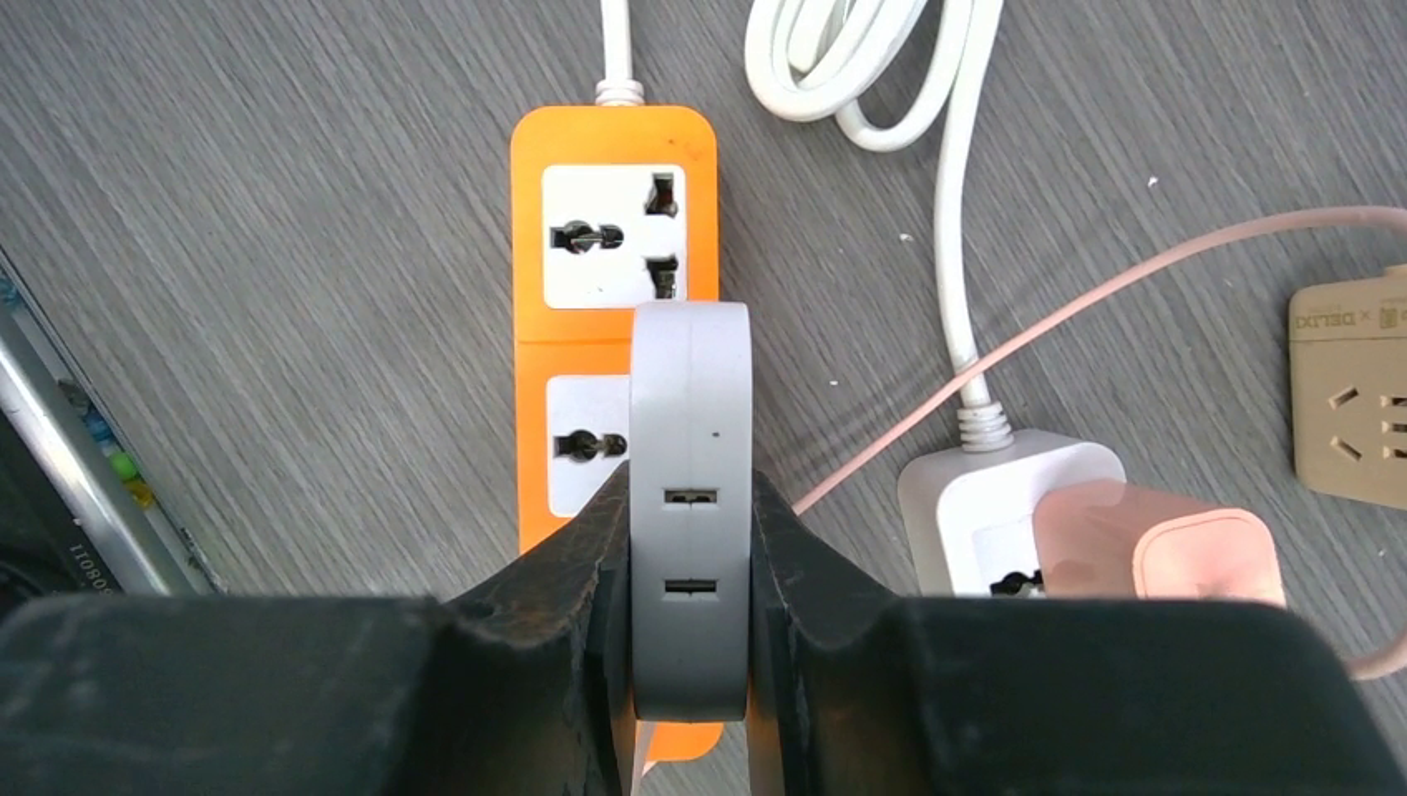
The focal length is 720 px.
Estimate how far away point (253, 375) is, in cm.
19.9
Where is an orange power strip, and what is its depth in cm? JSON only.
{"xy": [613, 169], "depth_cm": 16.8}
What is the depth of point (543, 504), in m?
0.17
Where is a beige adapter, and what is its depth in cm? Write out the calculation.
Position in the image: (1346, 314)
Edge pixels: (1348, 282), (1348, 496)
Size in the image = 496 - 282 = 214 px
Real size ≈ 5.6 cm
Depth = focal length × real size / size in the image = 720 × 5.6 / 214 = 18.8 cm
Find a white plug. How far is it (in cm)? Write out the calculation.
Position in the image: (969, 493)
Edge pixels: (1003, 448), (1034, 582)
Size in the image = √((1034 - 1003)² + (582 - 448)²) = 138 px
Real size ≈ 3.4 cm
Depth = focal length × real size / size in the image = 720 × 3.4 / 138 = 17.7 cm
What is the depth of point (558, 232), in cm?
16.9
